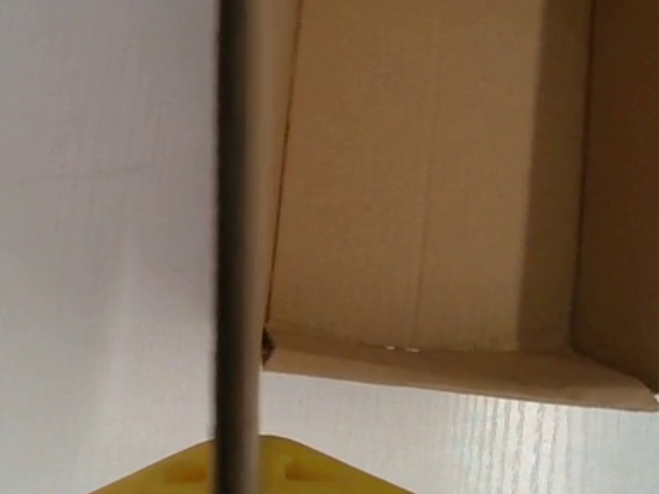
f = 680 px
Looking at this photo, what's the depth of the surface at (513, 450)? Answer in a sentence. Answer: It's roughly 240 mm from the lens.
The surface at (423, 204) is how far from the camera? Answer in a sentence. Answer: The surface at (423, 204) sits about 222 mm away.
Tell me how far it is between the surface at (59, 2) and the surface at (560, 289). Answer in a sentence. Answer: That's roughly 187 mm.
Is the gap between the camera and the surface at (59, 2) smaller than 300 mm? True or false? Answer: True.
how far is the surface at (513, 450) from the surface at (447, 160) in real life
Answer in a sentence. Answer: I'd say 101 mm.
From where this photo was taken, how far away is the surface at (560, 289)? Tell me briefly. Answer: 232 mm from the camera.
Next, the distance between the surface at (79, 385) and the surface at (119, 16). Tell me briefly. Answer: Straight line: 119 mm.
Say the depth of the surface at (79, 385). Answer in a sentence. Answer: That's 211 mm.
